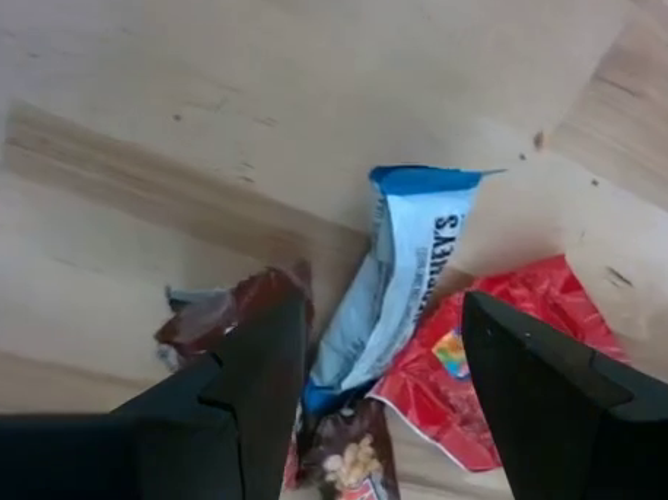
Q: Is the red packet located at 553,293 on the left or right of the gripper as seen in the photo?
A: Right for the red packet located at 553,293.
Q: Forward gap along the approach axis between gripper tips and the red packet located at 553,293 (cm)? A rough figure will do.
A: 4 cm forward.
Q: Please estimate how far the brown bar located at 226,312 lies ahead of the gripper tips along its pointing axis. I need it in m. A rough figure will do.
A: About 0.01 m.
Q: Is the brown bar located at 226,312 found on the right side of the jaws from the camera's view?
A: no
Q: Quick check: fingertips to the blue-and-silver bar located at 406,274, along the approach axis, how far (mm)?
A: 15 mm more.
